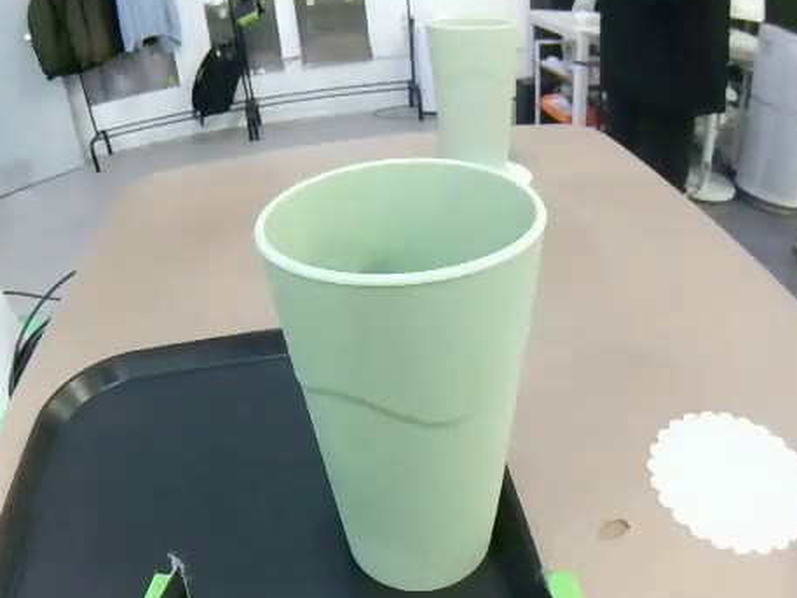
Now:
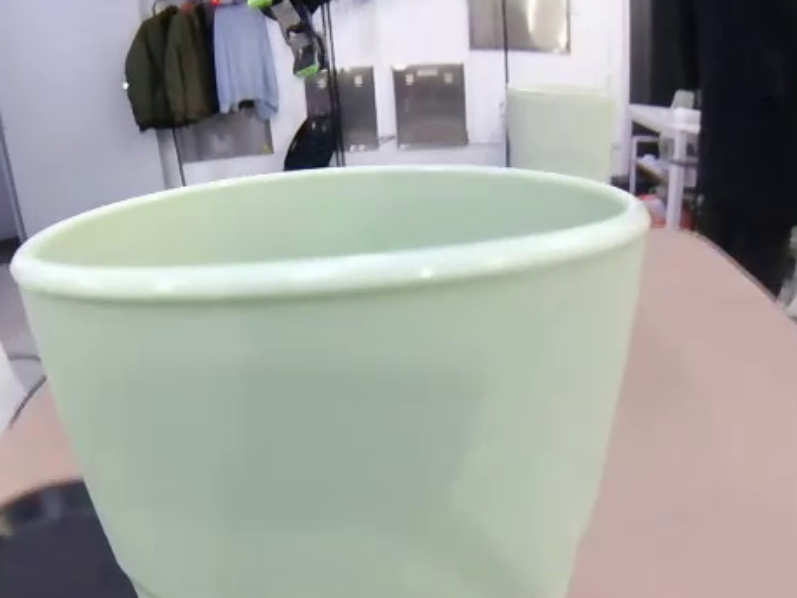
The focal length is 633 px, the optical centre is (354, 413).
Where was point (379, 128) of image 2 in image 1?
[283, 50]
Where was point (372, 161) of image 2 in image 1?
[278, 83]
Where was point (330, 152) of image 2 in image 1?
[236, 78]
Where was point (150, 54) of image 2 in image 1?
[52, 4]
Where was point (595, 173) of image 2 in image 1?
[501, 84]
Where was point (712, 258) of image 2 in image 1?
[606, 146]
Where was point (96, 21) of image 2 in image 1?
out of view
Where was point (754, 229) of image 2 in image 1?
[656, 121]
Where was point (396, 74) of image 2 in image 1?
out of view
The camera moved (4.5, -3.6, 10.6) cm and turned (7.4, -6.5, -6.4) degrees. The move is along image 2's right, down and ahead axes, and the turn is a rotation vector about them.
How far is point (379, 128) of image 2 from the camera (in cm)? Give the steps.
Match in image 1: (283, 50)
Lens distortion: too large to triangulate
Estimated depth ≈ 346.1 cm
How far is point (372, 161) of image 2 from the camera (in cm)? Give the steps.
Match in image 1: (278, 83)
Lens distortion: too large to triangulate
Estimated depth ≈ 357.0 cm
